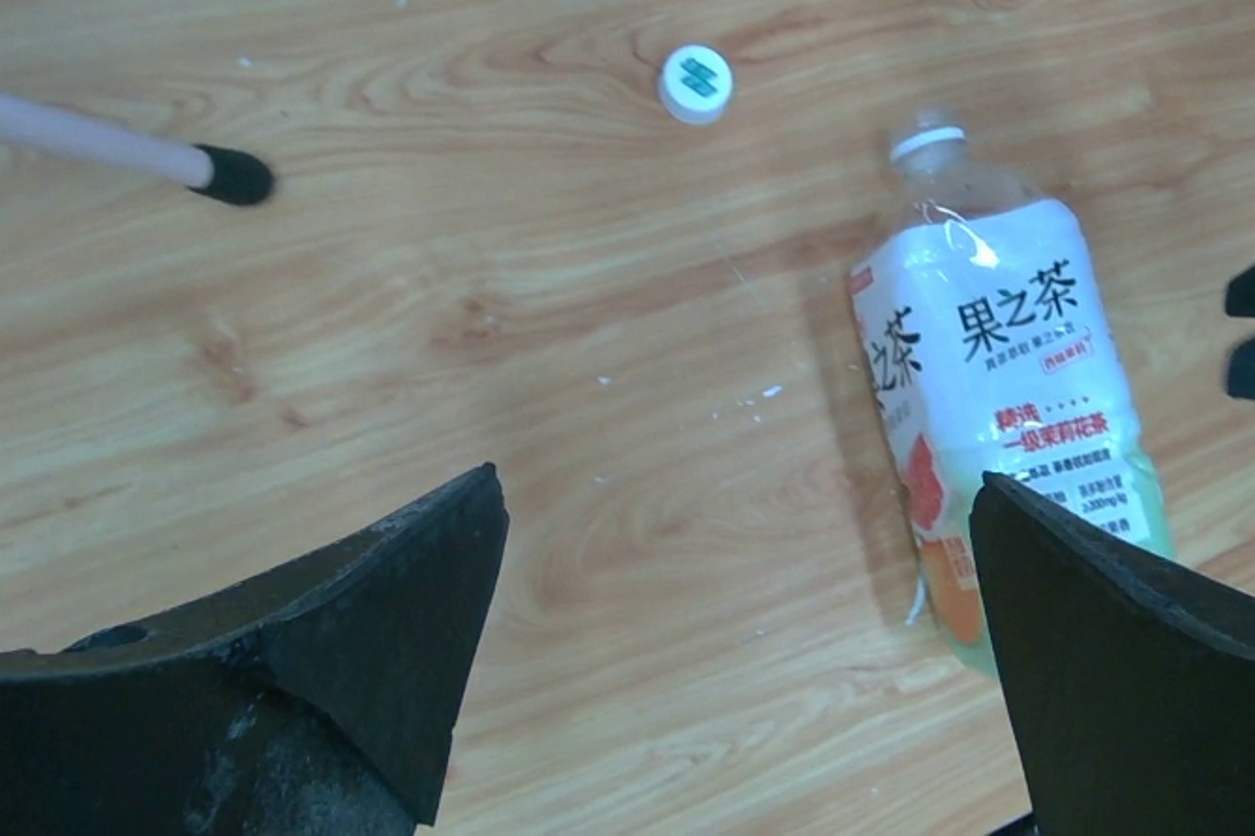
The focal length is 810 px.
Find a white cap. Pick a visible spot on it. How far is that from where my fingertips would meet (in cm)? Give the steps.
Where the fingertips would meet: at (736, 489), depth ≈ 14.9 cm
White cap: at (693, 81), depth ≈ 33.8 cm
Ahead = object depth − fingertip depth = 33.8 − 14.9 = 18.9 cm
Right of the fingertips ≈ -2.0 cm
Down from the fingertips ≈ -14.8 cm
Straight-line distance = √(ahead² + right² + down²) = √(18.9² + (-2.0)² + (-14.8)²) = 24.1 cm
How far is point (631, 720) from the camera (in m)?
0.32
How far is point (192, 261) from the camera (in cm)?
29.8
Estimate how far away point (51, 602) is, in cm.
27.8
